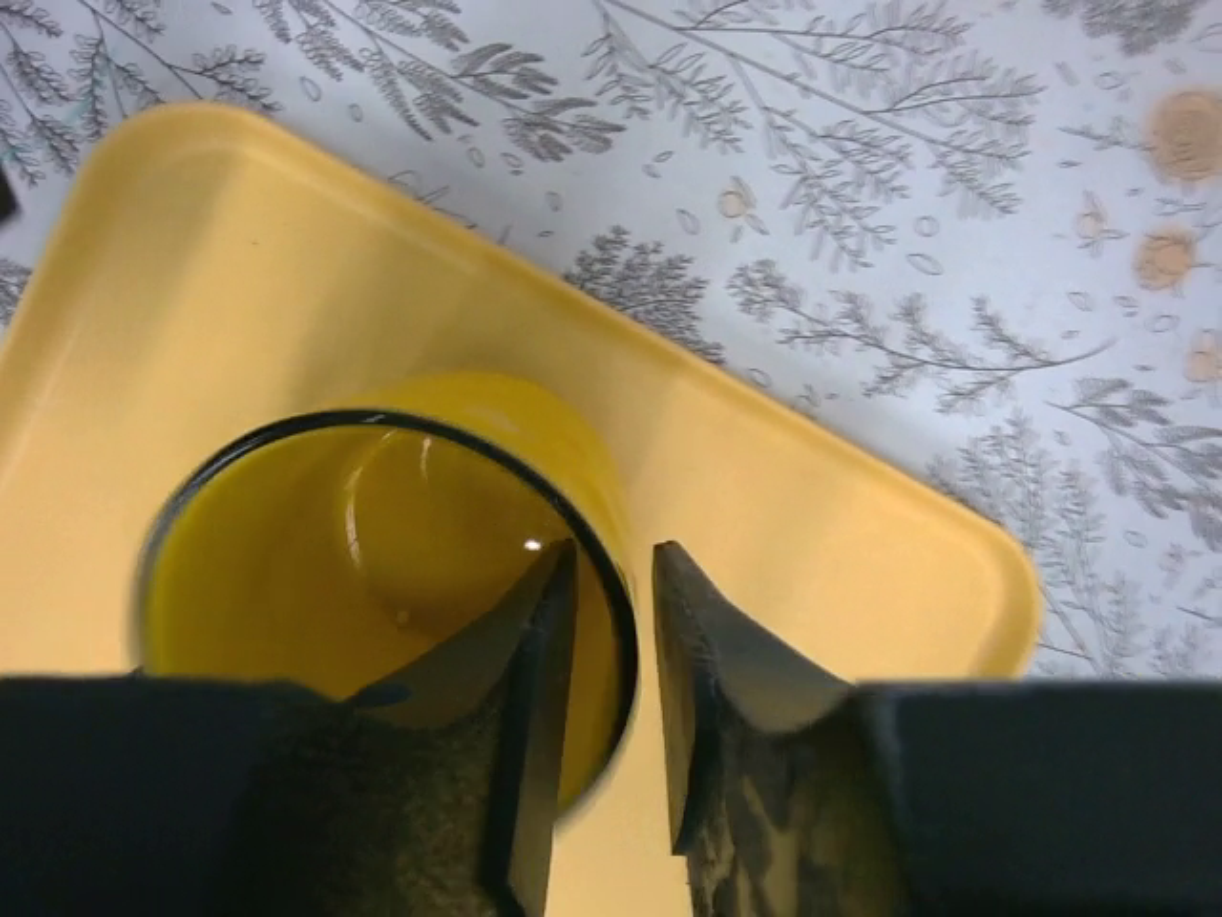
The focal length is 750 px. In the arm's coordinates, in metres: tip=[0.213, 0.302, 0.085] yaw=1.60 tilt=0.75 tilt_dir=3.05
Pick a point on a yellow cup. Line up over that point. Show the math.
Yellow cup: pixel (337, 543)
Going straight down, the gripper lands at: (589, 496)
Error right in the picture: about -0.068 m
Error up in the picture: about -0.006 m
Picture right, in the arm's axes = (cos(yaw), sin(yaw)) = (cos(1.60), sin(1.60)) = (-0.029, 1.000)
Picture up, in the arm's axes = (-sin(yaw), cos(yaw)) = (-1.000, -0.029)
Move = error right * picture right + error up * picture up = -0.068 * (-0.029, 1.000) + (-0.006) * (-1.000, -0.029) = (0.008, -0.068) m
New position = tip + move = (0.213, 0.302) + (0.008, -0.068) = (0.221, 0.234) m
Length of the move = sqrt(0.008^2 + (-0.068)^2) = 0.068 m
Lined up to begin with (within 0.02 m)? 0.068 >= 0.02, so no
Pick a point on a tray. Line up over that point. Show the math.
Tray: pixel (231, 281)
Going straight down, the gripper lands at: (589, 496)
Error right in the picture: about -0.098 m
Error up in the picture: about 0.064 m
Picture right, in the arm's axes = (cos(yaw), sin(yaw)) = (cos(1.60), sin(1.60)) = (-0.029, 1.000)
Picture up, in the arm's axes = (-sin(yaw), cos(yaw)) = (-1.000, -0.029)
Move = error right * picture right + error up * picture up = -0.098 * (-0.029, 1.000) + 0.064 * (-1.000, -0.029) = (-0.061, -0.100) m
New position = tip + move = (0.213, 0.302) + (-0.061, -0.100) = (0.152, 0.202) m
Length of the move = sqrt((-0.061)^2 + (-0.100)^2) = 0.117 m
Lined up to begin with (within 0.02 m)? 0.117 >= 0.02, so no
